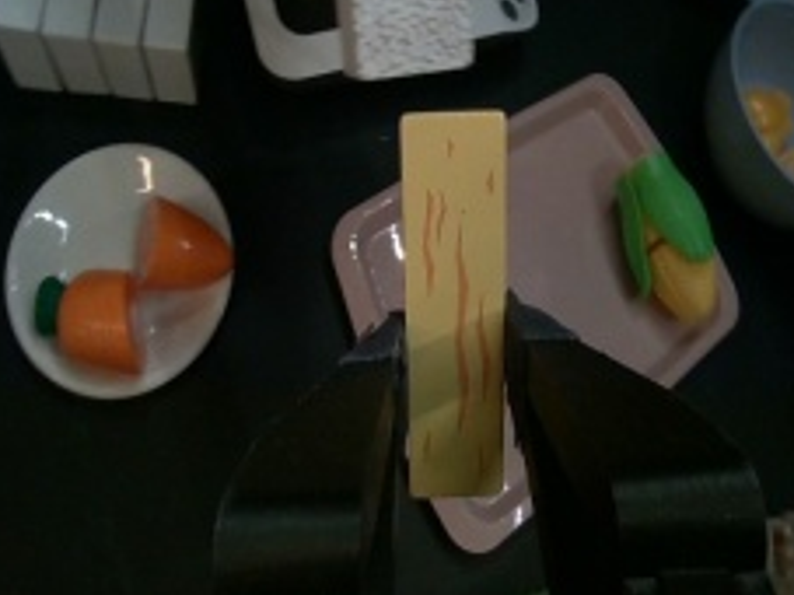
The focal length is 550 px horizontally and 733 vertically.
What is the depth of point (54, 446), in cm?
25.6
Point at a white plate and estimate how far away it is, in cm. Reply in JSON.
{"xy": [71, 222], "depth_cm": 28.5}
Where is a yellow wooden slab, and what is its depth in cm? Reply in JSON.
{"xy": [452, 295], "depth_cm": 12.8}
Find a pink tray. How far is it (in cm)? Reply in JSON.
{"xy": [557, 211], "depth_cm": 36.7}
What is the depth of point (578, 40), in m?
0.43
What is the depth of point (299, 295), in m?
0.31
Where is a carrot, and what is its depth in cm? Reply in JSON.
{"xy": [127, 295], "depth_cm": 26.2}
